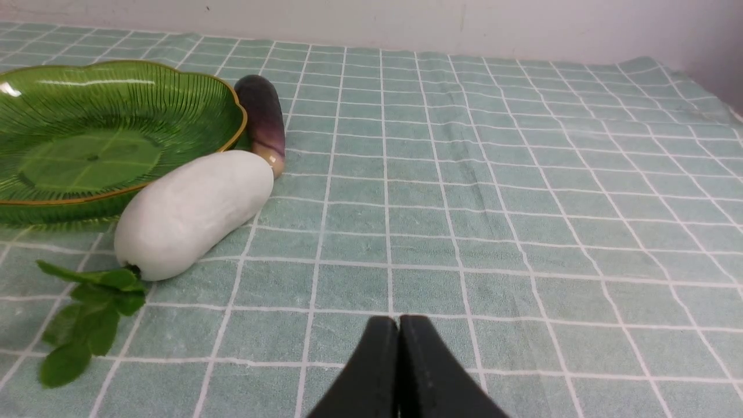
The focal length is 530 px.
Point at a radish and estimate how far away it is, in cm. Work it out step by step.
Pixel: (192, 212)
Endpoints: (164, 175), (217, 242)
Span in pixels = sqrt((217 - 164)**2 + (242 - 175)**2) = 85 px
Real span ~ 5.2 cm
Depth = focal length * real span / span in pixels = 530 * 5.2 / 85 = 32.4 cm
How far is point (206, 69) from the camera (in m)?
0.618
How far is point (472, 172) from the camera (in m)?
0.474
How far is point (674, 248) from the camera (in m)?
0.402
